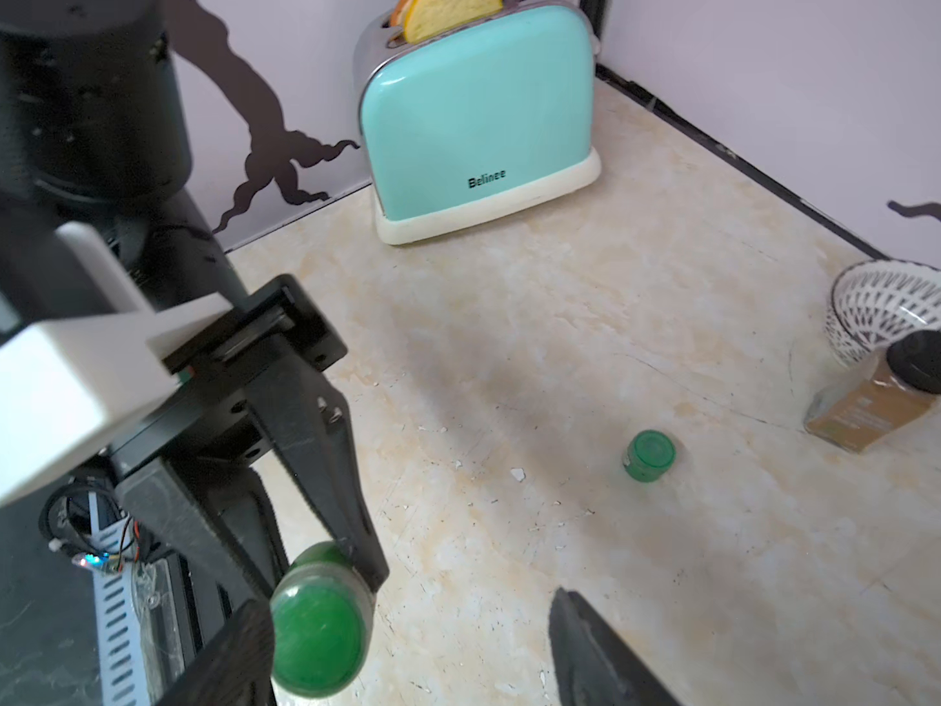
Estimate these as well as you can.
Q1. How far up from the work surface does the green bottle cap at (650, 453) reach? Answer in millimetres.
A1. 36 mm

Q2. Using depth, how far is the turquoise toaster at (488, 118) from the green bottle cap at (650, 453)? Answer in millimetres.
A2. 344 mm

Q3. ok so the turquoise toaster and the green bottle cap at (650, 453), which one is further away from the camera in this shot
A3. The turquoise toaster

